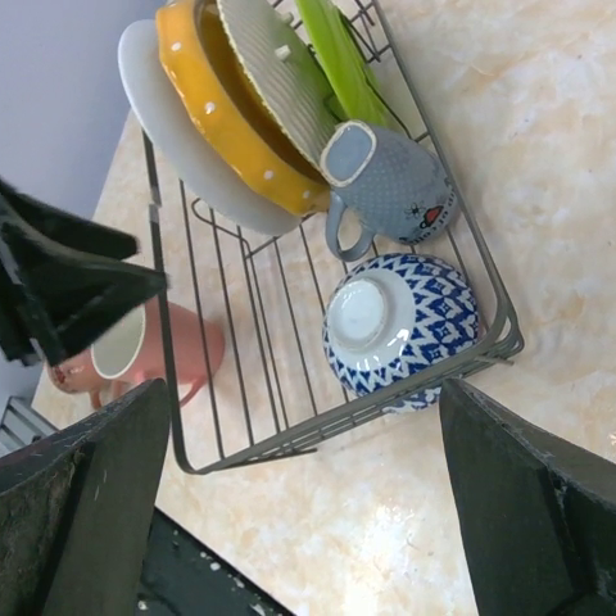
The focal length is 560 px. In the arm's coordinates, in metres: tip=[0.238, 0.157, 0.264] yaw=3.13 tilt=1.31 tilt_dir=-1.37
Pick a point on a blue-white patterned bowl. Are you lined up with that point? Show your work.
Blue-white patterned bowl: pixel (401, 321)
Going straight down, the gripper lands at: (565, 464)
Offset right in the image ≈ -0.066 m
Offset up in the image ≈ 0.085 m
Image right, in the arm's axes = (cos(yaw), sin(yaw)) = (cos(3.13), sin(3.13)) = (-1.000, 0.012)
Image up, in the arm's axes = (-sin(yaw), cos(yaw)) = (-0.012, -1.000)
Move = offset right × image right + offset up × image up = -0.066 × (-1.000, 0.012) + 0.085 × (-0.012, -1.000) = (0.065, -0.086) m
Goal = tip + move = (0.238, 0.157) + (0.065, -0.086) = (0.303, 0.071) m
Distance to move = √(0.065² + (-0.086)²) = 0.108 m
Lined up (within 0.02 m)? 0.108 ≥ 0.02, so no
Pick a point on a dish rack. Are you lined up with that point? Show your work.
Dish rack: pixel (276, 377)
Going straight down, the gripper lands at: (565, 464)
Offset right in the image ≈ -0.233 m
Offset up in the image ≈ 0.089 m
Image right, in the arm's axes = (cos(yaw), sin(yaw)) = (cos(3.13), sin(3.13)) = (-1.000, 0.012)
Image up, in the arm's axes = (-sin(yaw), cos(yaw)) = (-0.012, -1.000)
Move = offset right × image right + offset up × image up = -0.233 × (-1.000, 0.012) + 0.089 × (-0.012, -1.000) = (0.232, -0.092) m
Goal = tip + move = (0.238, 0.157) + (0.232, -0.092) = (0.470, 0.065) m
Distance to move = √(0.232² + (-0.092)²) = 0.250 m
Lined up (within 0.02 m)? 0.250 ≥ 0.02, so no
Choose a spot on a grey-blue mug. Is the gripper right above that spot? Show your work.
Grey-blue mug: pixel (385, 176)
Going straight down, the gripper lands at: (565, 464)
Offset right in the image ≈ -0.056 m
Offset up in the image ≈ 0.173 m
Image right, in the arm's axes = (cos(yaw), sin(yaw)) = (cos(3.13), sin(3.13)) = (-1.000, 0.012)
Image up, in the arm's axes = (-sin(yaw), cos(yaw)) = (-0.012, -1.000)
Move = offset right × image right + offset up × image up = -0.056 × (-1.000, 0.012) + 0.173 × (-0.012, -1.000) = (0.054, -0.174) m
Goal = tip + move = (0.238, 0.157) + (0.054, -0.174) = (0.292, -0.017) m
Distance to move = √(0.054² + (-0.174)²) = 0.182 m
Lined up (within 0.02 m)? 0.182 ≥ 0.02, so no
